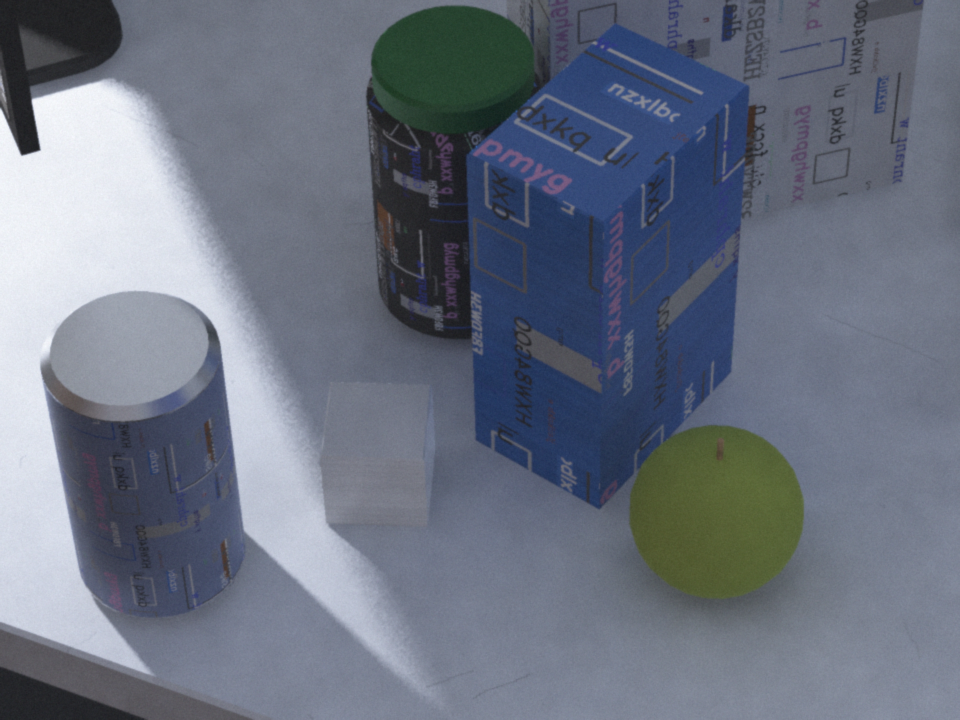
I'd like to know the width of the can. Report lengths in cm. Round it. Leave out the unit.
6
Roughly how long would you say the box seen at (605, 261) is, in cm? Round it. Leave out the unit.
19
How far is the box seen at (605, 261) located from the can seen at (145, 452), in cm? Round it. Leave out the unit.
18
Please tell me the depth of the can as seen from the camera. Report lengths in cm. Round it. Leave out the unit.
103
